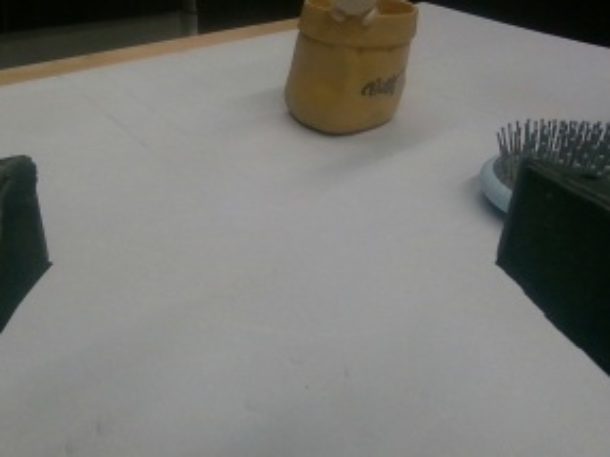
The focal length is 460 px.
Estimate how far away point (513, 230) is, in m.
0.090
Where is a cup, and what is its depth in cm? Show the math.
Pixel: (351, 64)
Opposite edges: (298, 35), (406, 58)
Size in the image = sqrt((406 - 298)**2 + (58 - 35)**2) = 110 px
Actual size ~ 9.7 cm
Distance = focal length * actual size / size in the image = 460 * 9.7 / 110 = 40.6 cm
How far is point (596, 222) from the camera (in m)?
0.074
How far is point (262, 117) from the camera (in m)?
0.454
